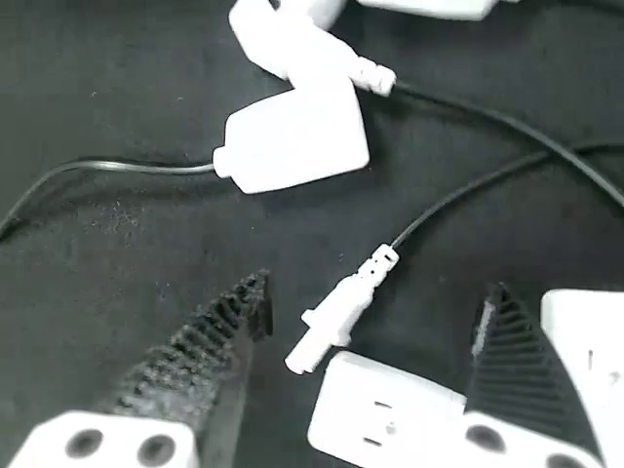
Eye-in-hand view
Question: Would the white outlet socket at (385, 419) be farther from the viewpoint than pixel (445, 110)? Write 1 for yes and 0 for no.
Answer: 0

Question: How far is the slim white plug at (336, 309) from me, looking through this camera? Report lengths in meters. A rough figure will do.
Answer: Roughly 0.15 meters from the viewpoint.

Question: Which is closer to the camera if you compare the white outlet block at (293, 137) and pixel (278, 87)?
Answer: The white outlet block at (293, 137) is nearer.

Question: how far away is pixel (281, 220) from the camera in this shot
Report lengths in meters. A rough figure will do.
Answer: 0.17 meters, roughly.

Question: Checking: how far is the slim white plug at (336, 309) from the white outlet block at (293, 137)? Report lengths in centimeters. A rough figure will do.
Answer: Estimated: 6 centimeters.

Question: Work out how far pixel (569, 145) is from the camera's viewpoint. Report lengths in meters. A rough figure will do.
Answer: 0.15 meters.

